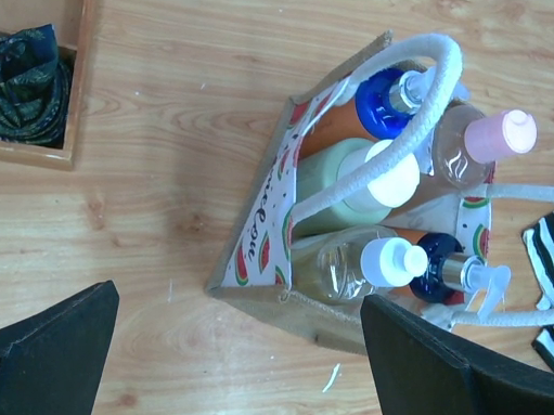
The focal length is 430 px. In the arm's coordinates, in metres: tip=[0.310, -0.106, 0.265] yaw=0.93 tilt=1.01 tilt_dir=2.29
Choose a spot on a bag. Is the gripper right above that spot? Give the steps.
Bag: pixel (260, 225)
Going straight down, the gripper lands at: (150, 291)
Gap right in the picture ≈ 0.068 m
Gap up in the picture ≈ 0.052 m
Picture right, in the arm's axes = (cos(yaw), sin(yaw)) = (cos(0.93), sin(0.93)) = (0.598, 0.802)
Picture up, in the arm's axes = (-sin(yaw), cos(yaw)) = (-0.802, 0.598)
Move = gap right · picture right + gap up · picture up = 0.068 · (0.598, 0.802) + 0.052 · (-0.802, 0.598) = (-0.001, 0.086) m
Goal = tip + move = (0.310, -0.106) + (-0.001, 0.086) = (0.309, -0.020) m
Distance to move = √((-0.001)² + 0.086²) = 0.086 m
Lined up (within 0.02 m)? 0.086 ≥ 0.02, so no
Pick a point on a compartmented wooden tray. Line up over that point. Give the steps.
Compartmented wooden tray: pixel (17, 156)
Going straight down, the gripper lands at: (150, 291)
Gap right in the picture ≈ -0.112 m
Gap up in the picture ≈ 0.102 m
Picture right, in the arm's axes = (cos(yaw), sin(yaw)) = (cos(0.93), sin(0.93)) = (0.598, 0.802)
Picture up, in the arm's axes = (-sin(yaw), cos(yaw)) = (-0.802, 0.598)
Move = gap right · picture right + gap up · picture up = -0.112 · (0.598, 0.802) + 0.102 · (-0.802, 0.598) = (-0.149, -0.029) m
Goal = tip + move = (0.310, -0.106) + (-0.149, -0.029) = (0.161, -0.135) m
Distance to move = √((-0.149)² + (-0.029)²) = 0.152 m
Lined up before the move (within 0.02 m)? 0.152 ≥ 0.02, so no
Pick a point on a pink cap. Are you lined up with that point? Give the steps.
Pink cap: pixel (501, 133)
Going straight down, the gripper lands at: (150, 291)
Gap right in the picture ≈ 0.190 m
Gap up in the picture ≈ 0.105 m
Picture right, in the arm's axes = (cos(yaw), sin(yaw)) = (cos(0.93), sin(0.93)) = (0.598, 0.802)
Picture up, in the arm's axes = (-sin(yaw), cos(yaw)) = (-0.802, 0.598)
Move = gap right · picture right + gap up · picture up = 0.190 · (0.598, 0.802) + 0.105 · (-0.802, 0.598) = (0.029, 0.215) m
Goal = tip + move = (0.310, -0.106) + (0.029, 0.215) = (0.339, 0.109) m
Distance to move = √(0.029² + 0.215²) = 0.217 m
Lined up (within 0.02 m)? 0.217 ≥ 0.02, so no
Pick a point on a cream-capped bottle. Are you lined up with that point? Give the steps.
Cream-capped bottle: pixel (394, 181)
Going straight down, the gripper lands at: (150, 291)
Gap right in the picture ≈ 0.142 m
Gap up in the picture ≈ 0.080 m
Picture right, in the arm's axes = (cos(yaw), sin(yaw)) = (cos(0.93), sin(0.93)) = (0.598, 0.802)
Picture up, in the arm's axes = (-sin(yaw), cos(yaw)) = (-0.802, 0.598)
Move = gap right · picture right + gap up · picture up = 0.142 · (0.598, 0.802) + 0.080 · (-0.802, 0.598) = (0.021, 0.162) m
Goal = tip + move = (0.310, -0.106) + (0.021, 0.162) = (0.331, 0.056) m
Distance to move = √(0.021² + 0.162²) = 0.163 m
Lined up (within 0.02 m)? 0.163 ≥ 0.02, so no
